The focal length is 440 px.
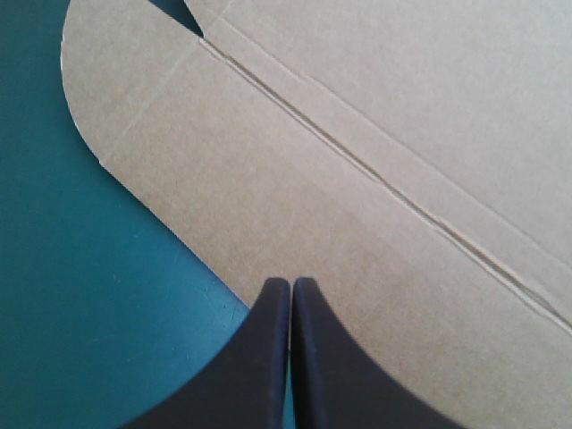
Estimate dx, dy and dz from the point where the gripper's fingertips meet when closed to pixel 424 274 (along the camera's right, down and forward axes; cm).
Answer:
(7.3, 1.1, 11.2)

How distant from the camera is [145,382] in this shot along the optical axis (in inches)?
9.37

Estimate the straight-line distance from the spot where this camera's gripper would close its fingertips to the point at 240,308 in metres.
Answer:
0.13

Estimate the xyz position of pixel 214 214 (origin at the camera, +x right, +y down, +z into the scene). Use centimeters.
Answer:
(-4.2, 1.2, 26.3)

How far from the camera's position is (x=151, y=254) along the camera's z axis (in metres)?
0.26

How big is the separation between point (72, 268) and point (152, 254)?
47 millimetres

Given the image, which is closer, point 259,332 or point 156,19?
point 259,332

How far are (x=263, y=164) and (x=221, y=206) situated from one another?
0.04m

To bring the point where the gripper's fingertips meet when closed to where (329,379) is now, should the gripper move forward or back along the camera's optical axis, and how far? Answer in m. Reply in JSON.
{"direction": "back", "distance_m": 0.050}

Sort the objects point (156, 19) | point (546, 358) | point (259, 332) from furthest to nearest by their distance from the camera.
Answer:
point (156, 19)
point (546, 358)
point (259, 332)

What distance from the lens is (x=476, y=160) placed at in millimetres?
246

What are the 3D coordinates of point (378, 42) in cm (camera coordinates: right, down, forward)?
(5.7, -9.3, 27.1)

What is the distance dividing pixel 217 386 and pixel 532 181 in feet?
0.74

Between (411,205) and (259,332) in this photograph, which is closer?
(259,332)

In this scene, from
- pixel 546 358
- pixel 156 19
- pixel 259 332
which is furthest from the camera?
pixel 156 19

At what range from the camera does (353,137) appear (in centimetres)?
25.6

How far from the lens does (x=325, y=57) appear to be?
0.27 m

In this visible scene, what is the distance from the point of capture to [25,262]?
264 mm

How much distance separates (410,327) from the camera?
236 mm

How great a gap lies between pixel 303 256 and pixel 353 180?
5.2 centimetres

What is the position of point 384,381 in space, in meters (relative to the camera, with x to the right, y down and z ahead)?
(0.016, 0.031, 0.073)

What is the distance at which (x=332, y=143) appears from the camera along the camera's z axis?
25.8 centimetres

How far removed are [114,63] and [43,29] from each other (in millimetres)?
69

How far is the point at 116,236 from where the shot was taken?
10.43 inches

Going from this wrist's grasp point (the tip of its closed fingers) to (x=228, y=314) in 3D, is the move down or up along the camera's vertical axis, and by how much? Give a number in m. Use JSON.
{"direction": "down", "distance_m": 0.035}

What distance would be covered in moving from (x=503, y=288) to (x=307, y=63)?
0.17 metres

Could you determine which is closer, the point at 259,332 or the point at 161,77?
the point at 259,332
